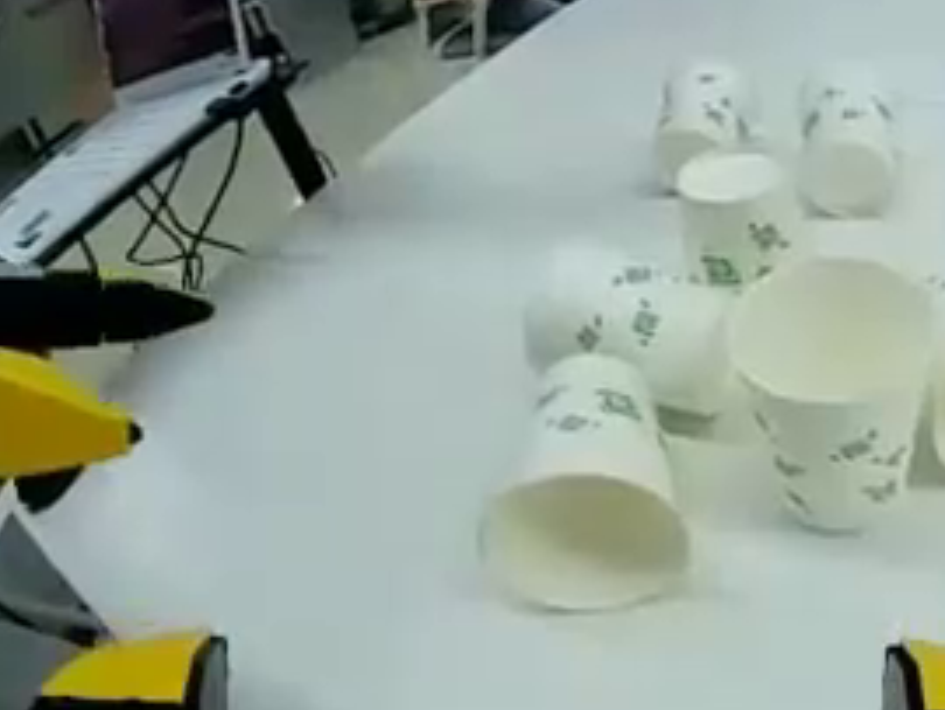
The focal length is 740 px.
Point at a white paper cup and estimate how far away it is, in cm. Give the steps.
Location: (582, 533)
Edges: (487, 510), (667, 463)
Apparent size = sqrt((667 - 487)^2 + (510 - 463)^2) = 186 px
True size: about 6.5 cm
Distance from the camera = focal length * true size / apparent size = 740 * 6.5 / 186 = 25.9 cm
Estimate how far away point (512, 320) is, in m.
0.44
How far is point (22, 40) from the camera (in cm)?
465.1
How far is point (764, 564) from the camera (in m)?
0.26
